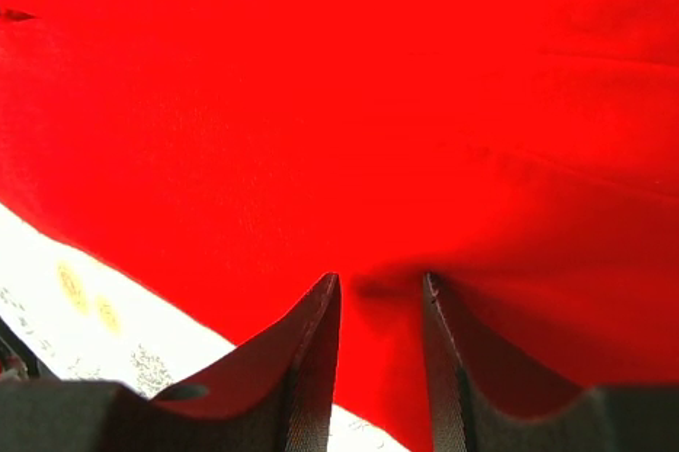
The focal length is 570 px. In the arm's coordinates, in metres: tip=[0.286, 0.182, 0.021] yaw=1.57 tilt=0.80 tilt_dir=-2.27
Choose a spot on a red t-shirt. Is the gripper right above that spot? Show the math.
Red t-shirt: at (548, 82)
Where the gripper would land: (396, 274)
Gap right in the picture ≈ 0.036 m
Gap up in the picture ≈ 0.055 m
Picture right, in the arm's axes = (cos(yaw), sin(yaw)) = (cos(1.57), sin(1.57)) = (0.001, 1.000)
Picture up, in the arm's axes = (-sin(yaw), cos(yaw)) = (-1.000, 0.001)
Move = gap right × picture right + gap up × picture up = 0.036 × (0.001, 1.000) + 0.055 × (-1.000, 0.001) = (-0.055, 0.036) m
New position = tip + move = (0.286, 0.182) + (-0.055, 0.036) = (0.231, 0.218) m
Distance to move = √((-0.055)² + 0.036²) = 0.066 m
Lined up (within 0.02 m)? 0.066 ≥ 0.02, so no
